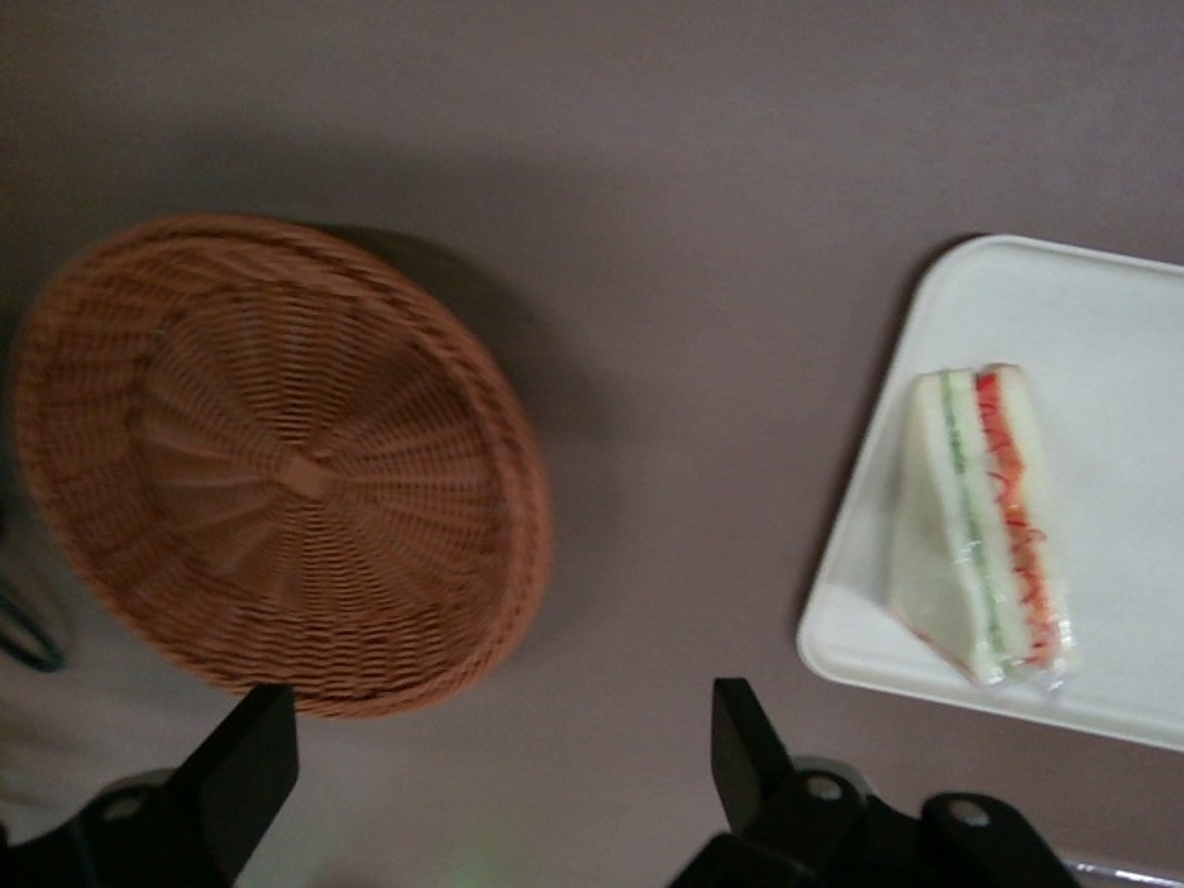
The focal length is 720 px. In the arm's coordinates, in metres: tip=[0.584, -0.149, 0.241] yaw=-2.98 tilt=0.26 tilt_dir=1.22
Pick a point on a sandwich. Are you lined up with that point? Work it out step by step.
Sandwich: at (981, 528)
Spot straight below the gripper: (627, 382)
Gap right in the image ≈ 0.177 m
Gap up in the image ≈ -0.056 m
Image right, in the arm's axes = (cos(yaw), sin(yaw)) = (cos(-2.98), sin(-2.98)) = (-0.987, -0.161)
Image up, in the arm's axes = (-sin(yaw), cos(yaw)) = (0.161, -0.987)
Move = gap right × image right + gap up × image up = 0.177 × (-0.987, -0.161) + (-0.056) × (0.161, -0.987) = (-0.184, 0.027) m
Goal = tip + move = (0.584, -0.149) + (-0.184, 0.027) = (0.400, -0.122) m
Length of the move = √((-0.184)² + 0.027²) = 0.186 m
Lined up (within 0.02 m)? 0.186 ≥ 0.02, so no
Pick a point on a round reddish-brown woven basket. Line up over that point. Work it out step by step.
Round reddish-brown woven basket: at (280, 465)
Spot straight below the gripper: (627, 382)
Gap right in the image ≈ -0.198 m
Gap up in the image ≈ -0.050 m
Image right, in the arm's axes = (cos(yaw), sin(yaw)) = (cos(-2.98), sin(-2.98)) = (-0.987, -0.161)
Image up, in the arm's axes = (-sin(yaw), cos(yaw)) = (0.161, -0.987)
Move = gap right × image right + gap up × image up = -0.198 × (-0.987, -0.161) + (-0.050) × (0.161, -0.987) = (0.187, 0.081) m
Goal = tip + move = (0.584, -0.149) + (0.187, 0.081) = (0.771, -0.068) m
Length of the move = √(0.187² + 0.081²) = 0.204 m
Already lined up (within 0.02 m)? 0.204 ≥ 0.02, so no
